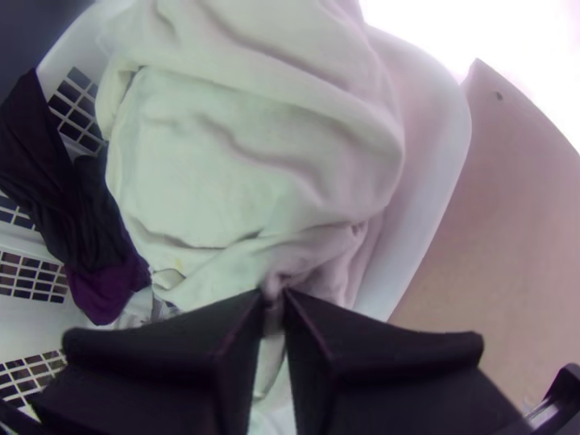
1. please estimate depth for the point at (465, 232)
The point at (465, 232) sits about 12.7 centimeters away.
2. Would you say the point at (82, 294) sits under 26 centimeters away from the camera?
no
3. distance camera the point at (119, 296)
About 34.3 centimeters.
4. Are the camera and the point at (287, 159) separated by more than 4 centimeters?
yes
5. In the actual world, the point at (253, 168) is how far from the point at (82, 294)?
Around 42.0 centimeters, point to point.
